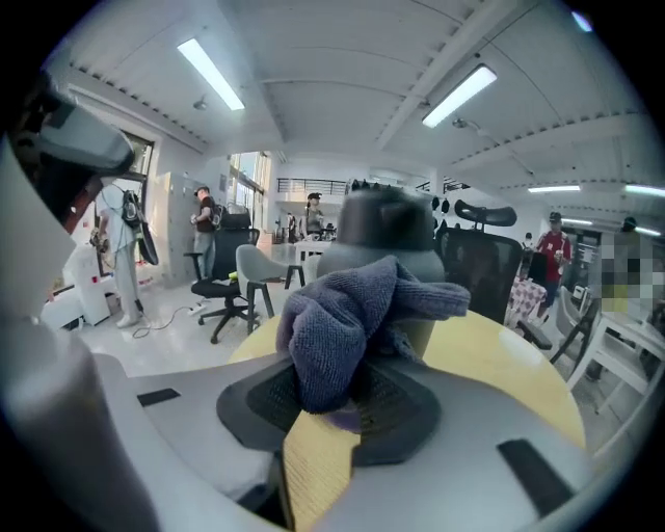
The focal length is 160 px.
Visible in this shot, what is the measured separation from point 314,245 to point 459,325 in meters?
1.579

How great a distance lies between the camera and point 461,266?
747 millimetres

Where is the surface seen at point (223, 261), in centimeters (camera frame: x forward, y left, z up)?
(152.7, 120.3, 10.0)

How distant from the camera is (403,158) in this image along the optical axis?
9.463 feet

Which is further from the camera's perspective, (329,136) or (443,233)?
(329,136)

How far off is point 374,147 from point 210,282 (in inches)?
148.97

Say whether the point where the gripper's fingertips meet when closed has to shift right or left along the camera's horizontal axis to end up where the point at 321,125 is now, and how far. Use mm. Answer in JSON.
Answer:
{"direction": "left", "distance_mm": 211}

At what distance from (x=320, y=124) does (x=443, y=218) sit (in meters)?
3.016

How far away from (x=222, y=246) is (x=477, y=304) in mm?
2246

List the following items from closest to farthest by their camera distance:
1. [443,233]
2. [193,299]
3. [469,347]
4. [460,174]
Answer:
[469,347] → [443,233] → [193,299] → [460,174]

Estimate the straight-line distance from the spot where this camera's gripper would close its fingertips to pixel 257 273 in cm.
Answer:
112.2

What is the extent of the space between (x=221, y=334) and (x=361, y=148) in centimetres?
394.3

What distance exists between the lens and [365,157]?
2984mm

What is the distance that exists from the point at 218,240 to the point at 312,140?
9.174ft

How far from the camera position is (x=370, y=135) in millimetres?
2540

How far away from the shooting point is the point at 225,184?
12.338ft

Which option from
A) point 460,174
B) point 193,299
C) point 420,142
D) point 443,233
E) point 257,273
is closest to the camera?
point 443,233

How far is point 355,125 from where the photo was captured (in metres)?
2.251

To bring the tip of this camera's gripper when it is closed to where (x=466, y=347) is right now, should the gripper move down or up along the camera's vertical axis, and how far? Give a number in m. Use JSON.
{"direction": "down", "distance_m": 0.105}

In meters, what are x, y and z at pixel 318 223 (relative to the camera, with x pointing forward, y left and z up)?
(2.458, 0.238, 0.747)

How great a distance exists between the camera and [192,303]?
1.615m

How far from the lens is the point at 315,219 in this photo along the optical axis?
2.445 meters

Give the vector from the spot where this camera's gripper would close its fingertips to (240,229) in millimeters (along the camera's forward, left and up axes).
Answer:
(1519, 1059, 529)

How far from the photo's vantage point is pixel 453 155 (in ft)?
8.129

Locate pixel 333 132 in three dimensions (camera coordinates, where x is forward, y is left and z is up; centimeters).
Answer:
(254.3, 0.5, 275.5)

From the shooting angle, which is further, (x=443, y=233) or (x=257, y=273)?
(x=257, y=273)

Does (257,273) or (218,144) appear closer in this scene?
(257,273)
